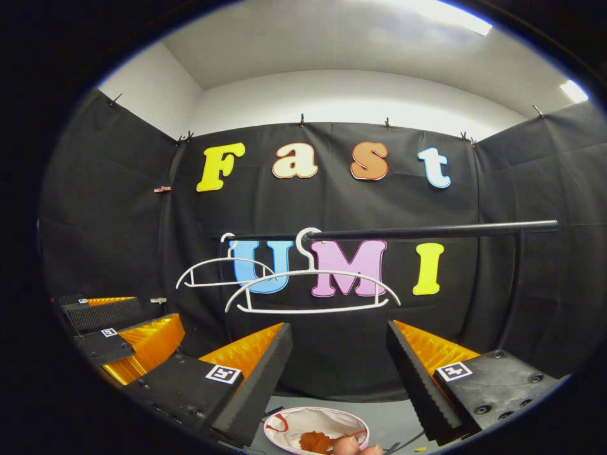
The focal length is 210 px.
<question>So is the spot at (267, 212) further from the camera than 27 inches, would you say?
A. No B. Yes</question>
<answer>B</answer>
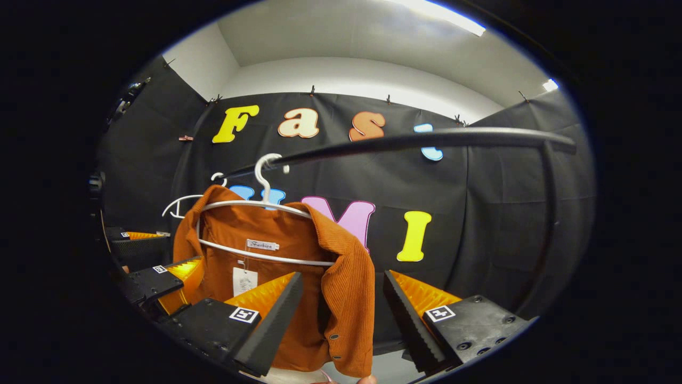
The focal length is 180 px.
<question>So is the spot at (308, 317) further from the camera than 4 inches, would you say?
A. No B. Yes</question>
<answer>B</answer>
